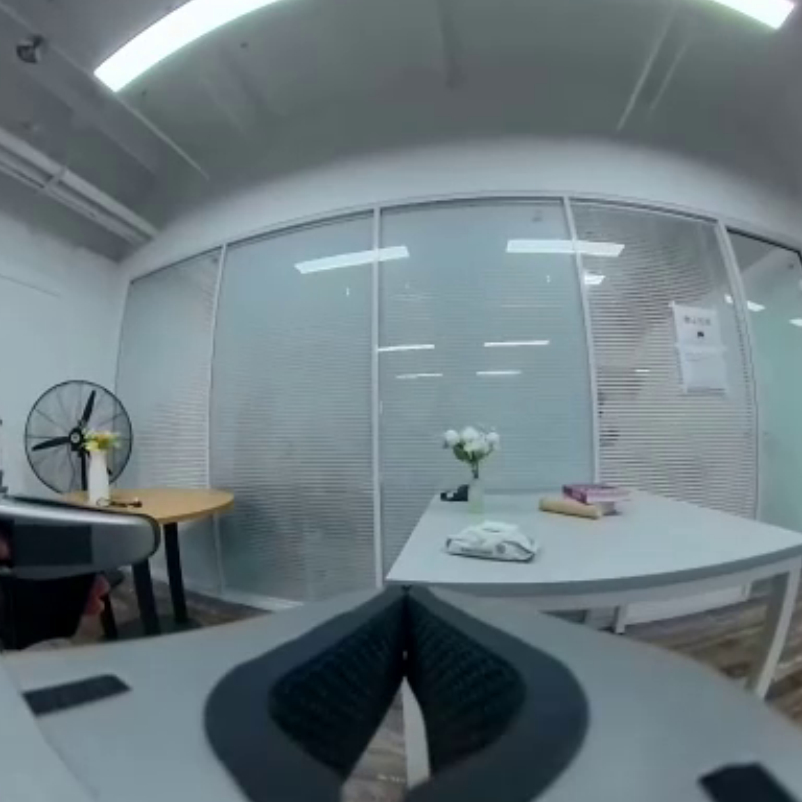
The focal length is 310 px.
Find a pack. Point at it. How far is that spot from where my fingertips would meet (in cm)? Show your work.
Where the fingertips would meet: pixel (386, 584), depth ≈ 10.7 cm
Pack: pixel (487, 544), depth ≈ 63.5 cm
Ahead = object depth − fingertip depth = 63.5 − 10.7 = 52.8 cm
Right of the fingertips ≈ 17.8 cm
Down from the fingertips ≈ 17.5 cm
Total distance = √(ahead² + right² + down²) = √(52.8² + 17.8² + 17.5²) = 58.4 cm
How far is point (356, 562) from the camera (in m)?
1.66
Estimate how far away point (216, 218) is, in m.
1.93
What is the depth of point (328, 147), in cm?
178.8
